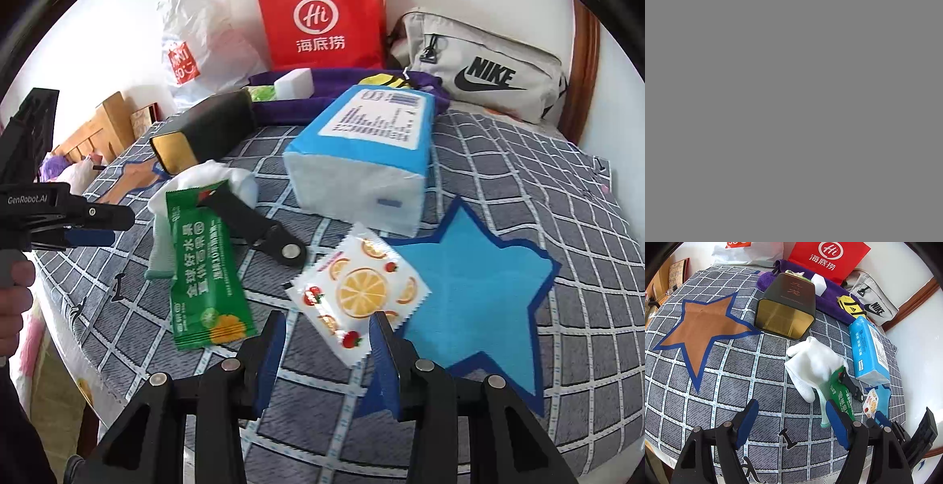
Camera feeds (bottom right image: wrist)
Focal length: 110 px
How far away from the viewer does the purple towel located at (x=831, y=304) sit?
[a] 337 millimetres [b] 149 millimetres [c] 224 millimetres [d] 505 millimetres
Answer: [c]
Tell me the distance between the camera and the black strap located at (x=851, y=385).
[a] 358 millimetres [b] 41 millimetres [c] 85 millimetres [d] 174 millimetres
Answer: [d]
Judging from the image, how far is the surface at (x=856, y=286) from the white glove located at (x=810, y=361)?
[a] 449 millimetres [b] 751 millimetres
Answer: [a]
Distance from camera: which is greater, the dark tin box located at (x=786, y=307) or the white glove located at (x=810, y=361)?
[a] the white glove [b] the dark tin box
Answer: [a]
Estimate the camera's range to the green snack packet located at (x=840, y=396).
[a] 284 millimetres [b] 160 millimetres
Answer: [b]
